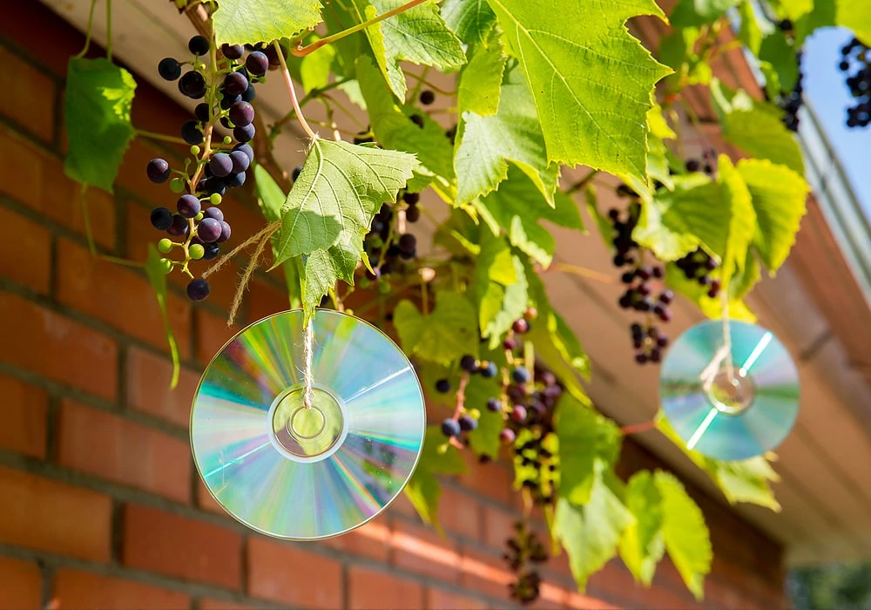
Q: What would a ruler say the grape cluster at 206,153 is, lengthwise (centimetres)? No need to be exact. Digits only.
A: 13
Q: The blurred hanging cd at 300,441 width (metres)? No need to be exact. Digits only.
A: 0.12
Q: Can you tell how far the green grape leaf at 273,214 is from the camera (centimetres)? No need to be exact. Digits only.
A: 98
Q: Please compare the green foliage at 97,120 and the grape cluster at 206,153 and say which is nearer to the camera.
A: grape cluster
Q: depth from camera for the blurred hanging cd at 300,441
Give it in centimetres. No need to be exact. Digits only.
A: 83
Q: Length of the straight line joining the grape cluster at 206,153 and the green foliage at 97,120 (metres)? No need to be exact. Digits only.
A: 0.19
